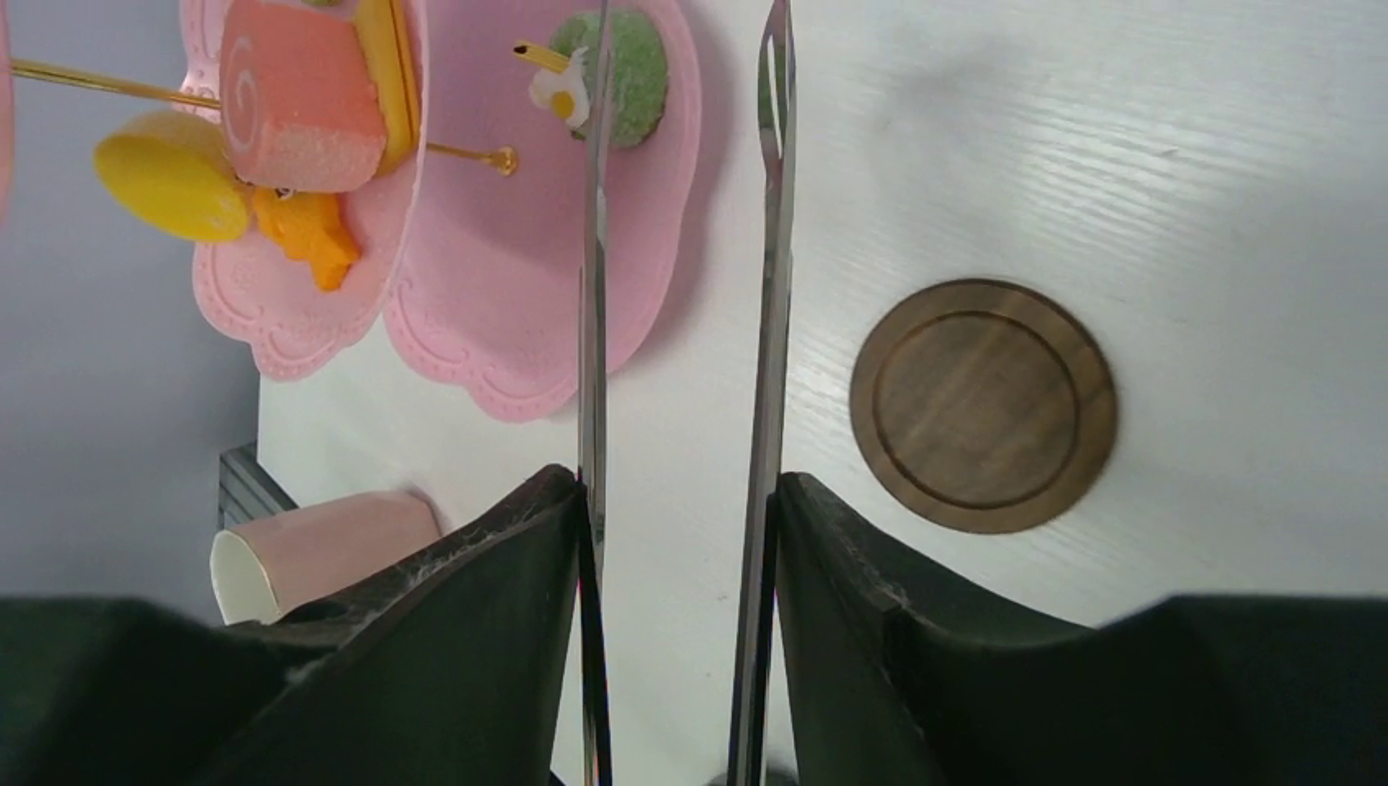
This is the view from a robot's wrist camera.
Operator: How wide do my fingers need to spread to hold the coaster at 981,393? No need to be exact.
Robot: 9 centimeters
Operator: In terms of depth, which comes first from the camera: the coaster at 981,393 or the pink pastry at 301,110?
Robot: the pink pastry
